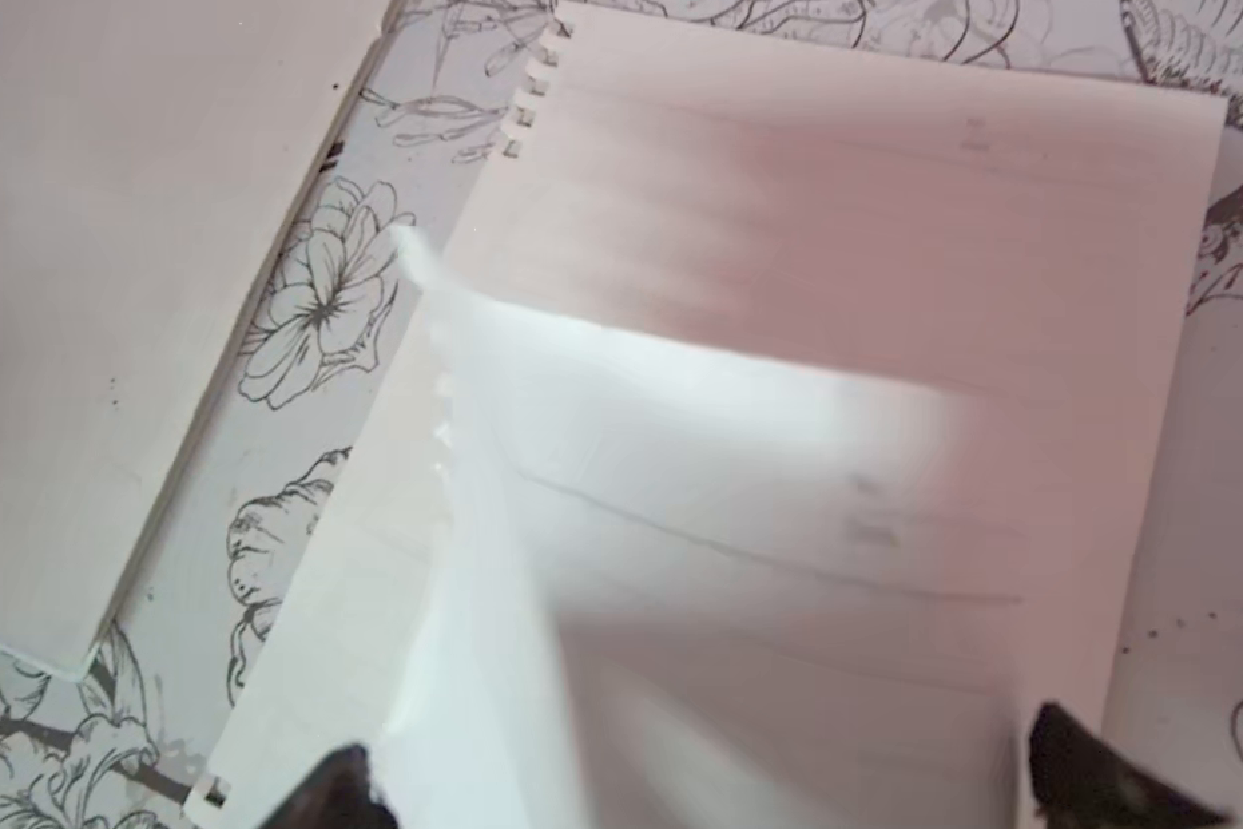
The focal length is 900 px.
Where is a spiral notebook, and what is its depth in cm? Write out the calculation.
Position in the image: (850, 264)
Endpoints: (331, 501), (1111, 664)
Apparent span = √((1111 − 331)² + (664 − 501)²) = 797 px
Physical span ≈ 18.0 cm
Distance = focal length × physical span ÷ apparent span = 900 × 18.0 ÷ 797 = 20.3 cm
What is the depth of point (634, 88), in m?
0.250
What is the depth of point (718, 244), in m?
0.225
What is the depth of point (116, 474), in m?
0.244
